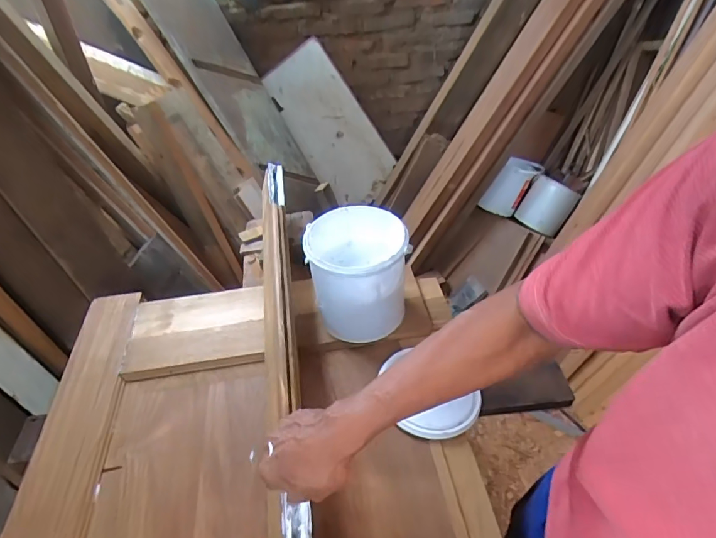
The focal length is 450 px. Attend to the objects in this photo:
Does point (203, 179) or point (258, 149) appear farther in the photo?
point (258, 149)

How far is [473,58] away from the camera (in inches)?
72.12

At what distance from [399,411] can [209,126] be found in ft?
4.106

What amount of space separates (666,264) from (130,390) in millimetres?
823

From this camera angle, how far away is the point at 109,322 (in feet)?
2.936

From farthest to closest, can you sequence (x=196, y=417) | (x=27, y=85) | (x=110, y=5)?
(x=110, y=5)
(x=27, y=85)
(x=196, y=417)

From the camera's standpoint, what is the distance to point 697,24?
141.0 cm

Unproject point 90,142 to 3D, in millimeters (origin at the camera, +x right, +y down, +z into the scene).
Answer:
(-616, -290, 1043)

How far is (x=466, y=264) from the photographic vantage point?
1.719 meters

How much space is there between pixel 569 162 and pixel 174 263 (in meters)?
1.496

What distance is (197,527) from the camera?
0.630 m

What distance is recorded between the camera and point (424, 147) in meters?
1.752

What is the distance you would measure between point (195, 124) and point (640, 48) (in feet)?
5.260

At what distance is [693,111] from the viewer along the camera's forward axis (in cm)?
111.2

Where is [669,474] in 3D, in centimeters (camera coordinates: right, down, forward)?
(19.2, 12.7, 27.9)

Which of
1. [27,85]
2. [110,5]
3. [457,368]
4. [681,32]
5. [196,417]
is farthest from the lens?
[681,32]

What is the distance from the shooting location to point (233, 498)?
25.88 inches

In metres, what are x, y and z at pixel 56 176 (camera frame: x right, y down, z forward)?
(-0.630, -0.193, 0.946)

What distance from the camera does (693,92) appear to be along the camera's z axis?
43.93 inches

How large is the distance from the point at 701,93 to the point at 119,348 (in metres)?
1.431

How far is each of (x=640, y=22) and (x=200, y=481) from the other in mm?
1983

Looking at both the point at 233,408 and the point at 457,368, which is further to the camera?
the point at 233,408

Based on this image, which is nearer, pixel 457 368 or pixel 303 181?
pixel 457 368
